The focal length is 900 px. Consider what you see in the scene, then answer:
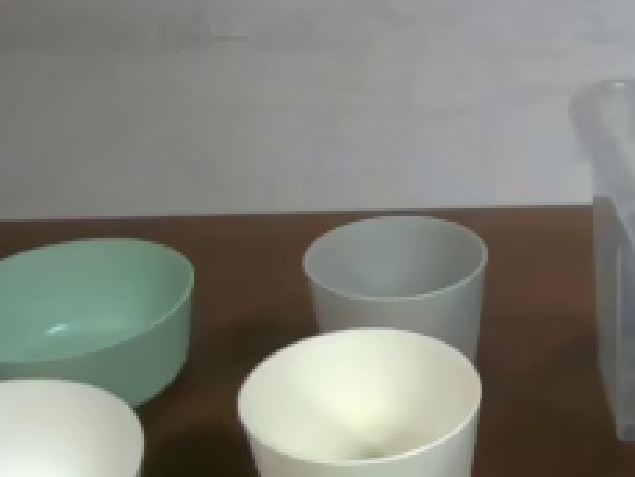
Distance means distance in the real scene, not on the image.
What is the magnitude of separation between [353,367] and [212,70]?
0.329 m

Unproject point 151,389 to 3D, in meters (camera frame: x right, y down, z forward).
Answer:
(-0.078, 0.073, 0.448)

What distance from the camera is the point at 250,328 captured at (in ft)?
1.660

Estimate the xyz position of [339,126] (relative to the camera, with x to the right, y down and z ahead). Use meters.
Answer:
(0.017, -0.073, 0.613)

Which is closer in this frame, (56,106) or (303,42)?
(303,42)

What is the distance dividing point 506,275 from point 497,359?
90mm

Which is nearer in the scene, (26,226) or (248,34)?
(248,34)

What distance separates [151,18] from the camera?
60.2cm

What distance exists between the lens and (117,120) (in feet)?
2.080

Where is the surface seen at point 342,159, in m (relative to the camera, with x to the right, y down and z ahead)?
(0.019, -0.052, 0.622)

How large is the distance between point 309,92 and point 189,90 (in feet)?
0.252

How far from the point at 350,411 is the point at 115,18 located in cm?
36.5

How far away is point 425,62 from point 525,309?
18.3 centimetres

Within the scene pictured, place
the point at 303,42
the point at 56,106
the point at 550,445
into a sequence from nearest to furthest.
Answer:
1. the point at 550,445
2. the point at 303,42
3. the point at 56,106

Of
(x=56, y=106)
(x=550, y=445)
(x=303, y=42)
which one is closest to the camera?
(x=550, y=445)

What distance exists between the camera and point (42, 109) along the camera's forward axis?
63.8 cm

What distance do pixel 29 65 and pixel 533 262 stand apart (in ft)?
1.130

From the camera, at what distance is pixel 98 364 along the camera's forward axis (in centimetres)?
42.5

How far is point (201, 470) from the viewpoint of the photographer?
0.399m

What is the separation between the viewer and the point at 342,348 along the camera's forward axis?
0.326m

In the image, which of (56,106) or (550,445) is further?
(56,106)

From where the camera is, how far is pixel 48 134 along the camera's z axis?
64.5 cm

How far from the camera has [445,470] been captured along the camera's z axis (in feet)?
0.889
